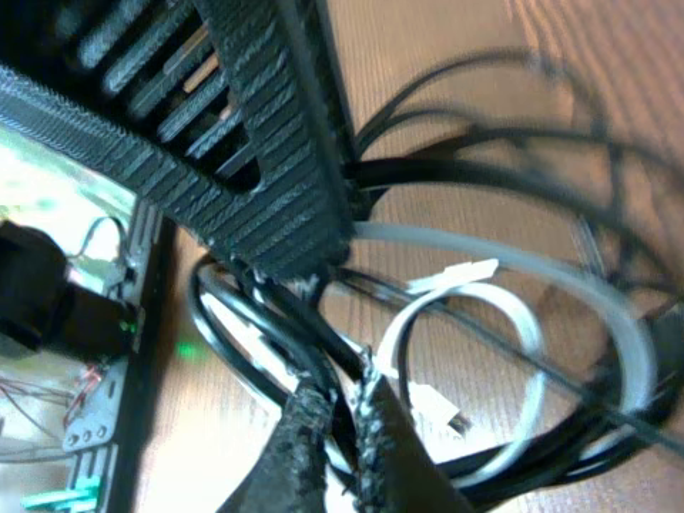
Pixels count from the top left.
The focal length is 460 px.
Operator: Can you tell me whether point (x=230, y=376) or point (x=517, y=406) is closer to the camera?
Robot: point (x=517, y=406)
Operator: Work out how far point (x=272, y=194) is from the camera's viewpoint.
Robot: approximately 6.5 centimeters
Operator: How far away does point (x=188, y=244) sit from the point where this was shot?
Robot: approximately 48.3 centimeters
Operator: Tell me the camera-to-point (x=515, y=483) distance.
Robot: approximately 12.5 centimeters
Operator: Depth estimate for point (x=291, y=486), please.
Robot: approximately 5.7 centimeters
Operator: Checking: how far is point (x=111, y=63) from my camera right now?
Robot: approximately 6.3 centimeters
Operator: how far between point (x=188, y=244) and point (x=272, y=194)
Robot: approximately 44.5 centimeters
